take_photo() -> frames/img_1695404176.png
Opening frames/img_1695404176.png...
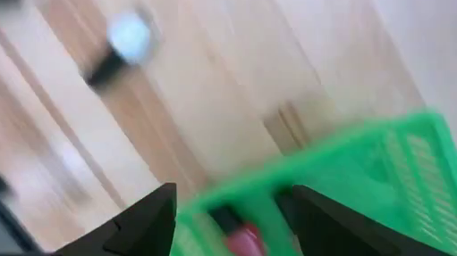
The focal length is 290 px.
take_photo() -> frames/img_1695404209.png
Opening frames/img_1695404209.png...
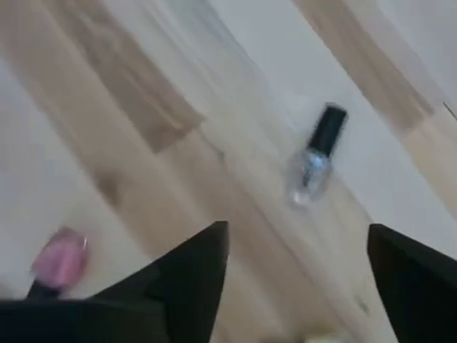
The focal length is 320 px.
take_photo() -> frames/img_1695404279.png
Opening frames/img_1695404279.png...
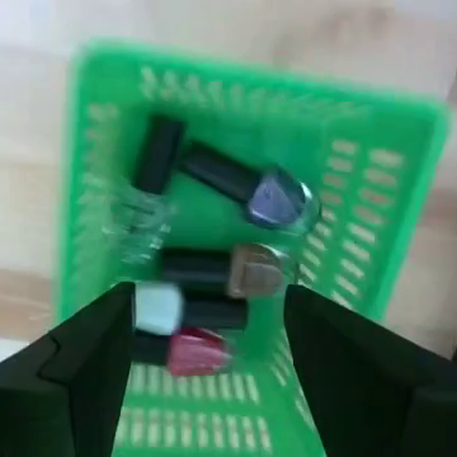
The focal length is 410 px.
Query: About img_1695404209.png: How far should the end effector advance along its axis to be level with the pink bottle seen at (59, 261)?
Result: Roughly 71 millimeters
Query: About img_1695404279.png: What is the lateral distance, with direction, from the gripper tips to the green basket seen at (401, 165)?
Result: Right by 65 millimeters
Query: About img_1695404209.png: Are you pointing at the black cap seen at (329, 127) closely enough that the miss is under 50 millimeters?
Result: Yes
